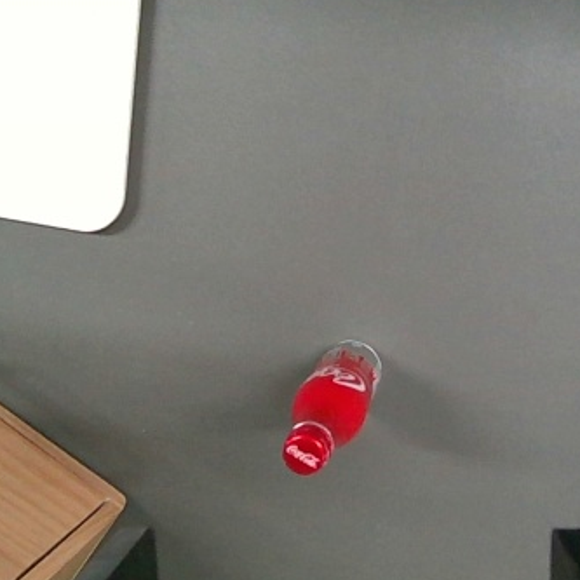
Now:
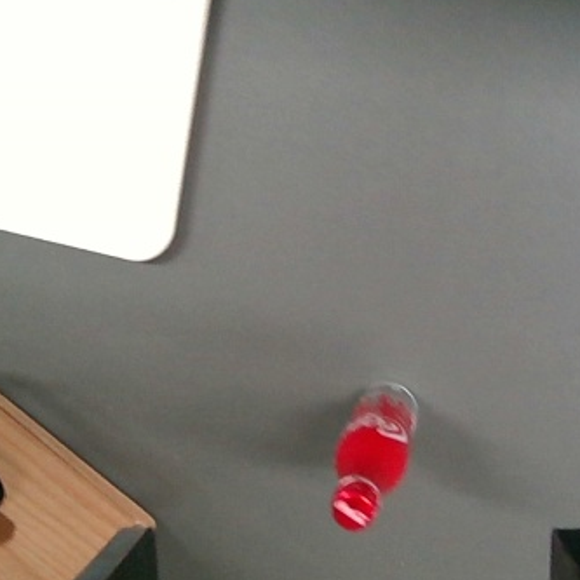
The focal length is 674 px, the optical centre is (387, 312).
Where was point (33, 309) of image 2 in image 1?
out of view
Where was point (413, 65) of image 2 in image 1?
[353, 15]
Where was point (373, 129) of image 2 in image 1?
[318, 83]
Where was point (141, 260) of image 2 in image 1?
[94, 231]
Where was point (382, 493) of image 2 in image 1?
[339, 440]
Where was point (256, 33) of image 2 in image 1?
out of view
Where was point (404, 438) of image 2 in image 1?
[363, 387]
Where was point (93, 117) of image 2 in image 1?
[36, 89]
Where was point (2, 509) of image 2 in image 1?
out of view
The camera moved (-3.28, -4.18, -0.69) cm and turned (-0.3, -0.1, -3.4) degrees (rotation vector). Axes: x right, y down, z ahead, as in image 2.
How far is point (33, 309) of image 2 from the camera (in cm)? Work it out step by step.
Match in image 1: out of view, so can't triangulate
Depth: about 60.3 cm
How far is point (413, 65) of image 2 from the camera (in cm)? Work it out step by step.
Match in image 1: (353, 15)
Lens distortion: small
Without the rotation = (353, 15) rotated by (0.3, 0.1, 3.4) degrees = (372, 9)
Shift in y = 9 - 65 = -56 px
Pixels from centre = 9 - 312 = -303 px
Depth = (focal length * move down - pixels from centre * move ahead) / shift = (674 * (-4.18) - (-303) * (-0.69)) / (-56) = (-2817.32 - 209.07) / (-56) = -3026.39 / (-56) = 54.0 cm
